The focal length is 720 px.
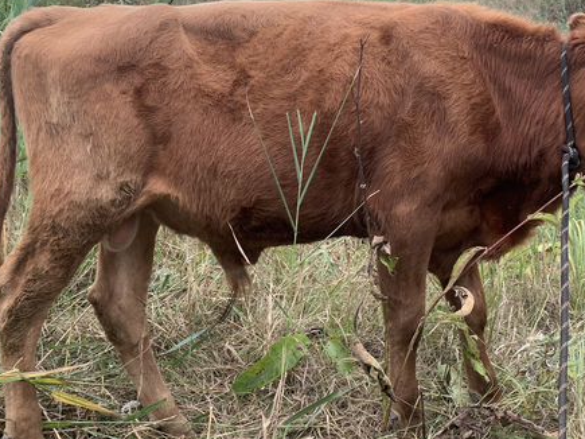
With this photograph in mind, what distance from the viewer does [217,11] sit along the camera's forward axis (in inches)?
113

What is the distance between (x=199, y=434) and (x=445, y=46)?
190 centimetres

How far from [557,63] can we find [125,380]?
238 centimetres

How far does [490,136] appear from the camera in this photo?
275cm

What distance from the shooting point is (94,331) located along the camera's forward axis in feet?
11.9

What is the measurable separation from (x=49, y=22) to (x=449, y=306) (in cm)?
223

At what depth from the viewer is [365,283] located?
3782 mm

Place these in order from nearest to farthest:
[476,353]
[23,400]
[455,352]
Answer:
[476,353], [23,400], [455,352]

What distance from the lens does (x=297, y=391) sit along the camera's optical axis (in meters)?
3.28

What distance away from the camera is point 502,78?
2845 mm

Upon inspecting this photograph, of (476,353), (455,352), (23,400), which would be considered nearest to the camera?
(476,353)

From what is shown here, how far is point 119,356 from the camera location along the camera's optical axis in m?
3.41

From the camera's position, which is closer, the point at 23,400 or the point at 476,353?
the point at 476,353

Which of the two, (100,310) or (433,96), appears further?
(100,310)

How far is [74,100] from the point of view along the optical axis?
280cm

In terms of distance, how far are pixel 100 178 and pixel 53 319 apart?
1168 millimetres

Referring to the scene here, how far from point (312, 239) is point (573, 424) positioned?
1.31m

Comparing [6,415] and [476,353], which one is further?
[6,415]

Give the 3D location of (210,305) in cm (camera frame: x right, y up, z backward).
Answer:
(-44, -46, -394)

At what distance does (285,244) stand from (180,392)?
0.92 metres

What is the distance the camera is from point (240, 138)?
278 cm

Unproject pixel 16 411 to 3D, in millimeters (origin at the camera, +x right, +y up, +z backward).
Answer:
(-1043, -728, -2800)

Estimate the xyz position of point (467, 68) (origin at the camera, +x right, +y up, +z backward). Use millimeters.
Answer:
(686, 594, -2774)
